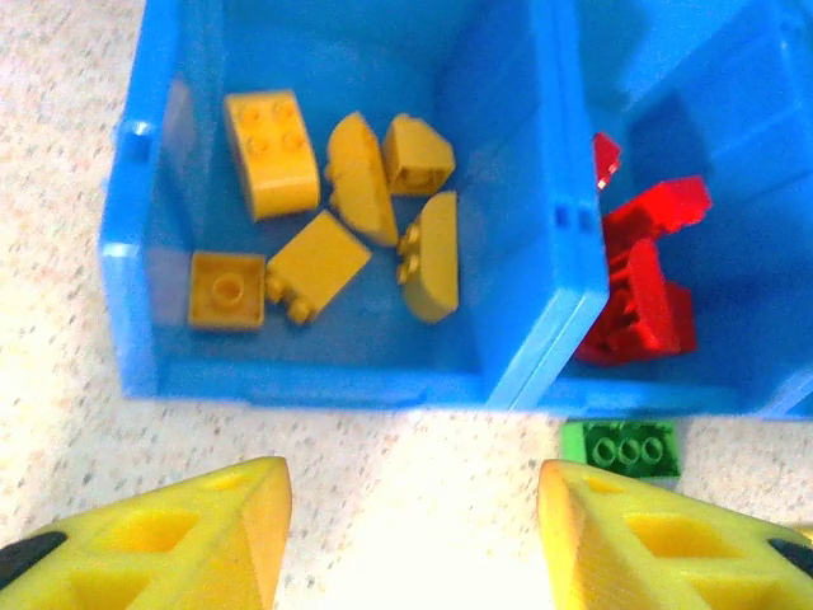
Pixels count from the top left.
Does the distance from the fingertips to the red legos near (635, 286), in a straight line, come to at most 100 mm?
no
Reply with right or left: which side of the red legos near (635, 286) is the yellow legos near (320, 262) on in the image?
left
